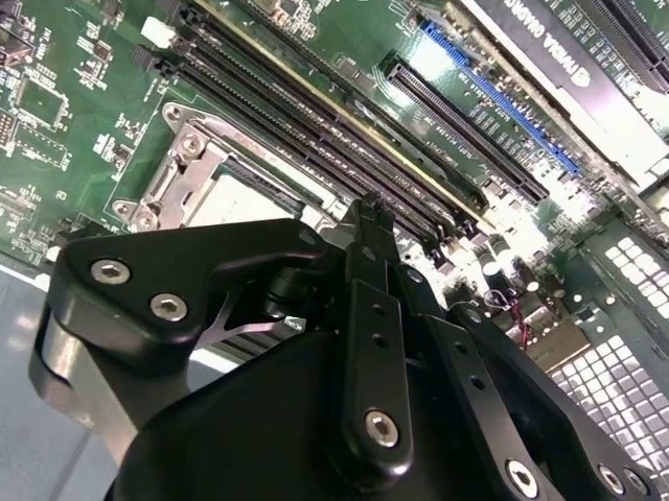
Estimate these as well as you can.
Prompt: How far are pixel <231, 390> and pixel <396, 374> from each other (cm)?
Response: 3.0 cm

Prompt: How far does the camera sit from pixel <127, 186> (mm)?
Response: 188 mm

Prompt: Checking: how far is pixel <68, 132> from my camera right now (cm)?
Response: 17.3 cm

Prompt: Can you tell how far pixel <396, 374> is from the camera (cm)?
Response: 7.7 cm

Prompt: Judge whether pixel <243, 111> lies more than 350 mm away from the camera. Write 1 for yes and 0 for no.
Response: 0

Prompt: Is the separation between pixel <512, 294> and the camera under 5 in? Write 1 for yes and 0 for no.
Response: 0

